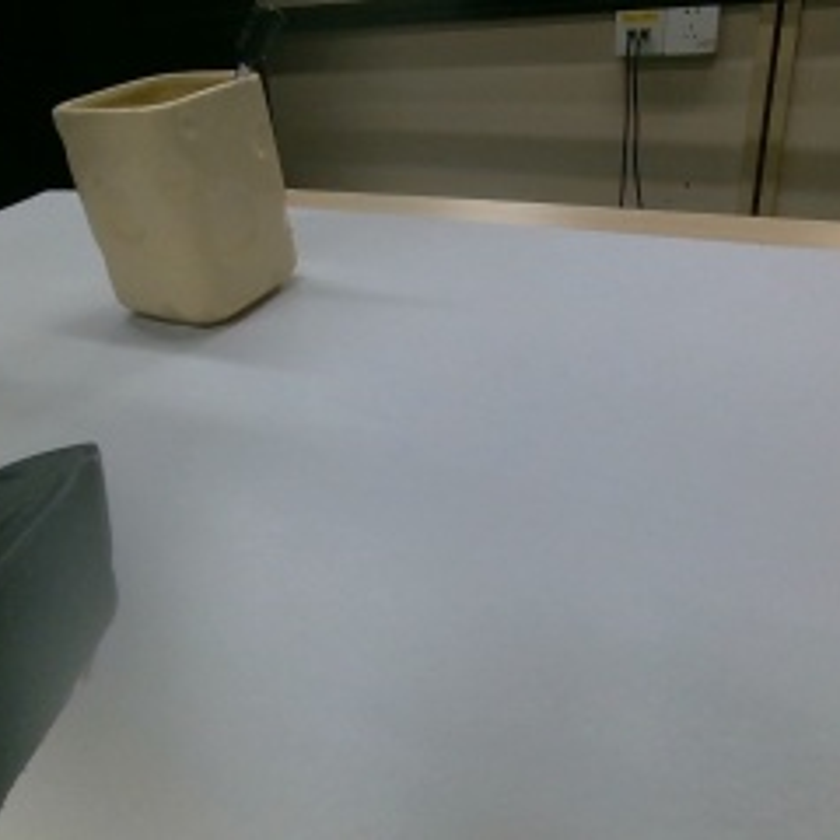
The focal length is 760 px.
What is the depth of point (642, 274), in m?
0.381
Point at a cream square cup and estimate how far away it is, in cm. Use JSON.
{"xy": [169, 134], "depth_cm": 33.3}
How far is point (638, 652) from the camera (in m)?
0.192
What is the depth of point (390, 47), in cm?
155.6
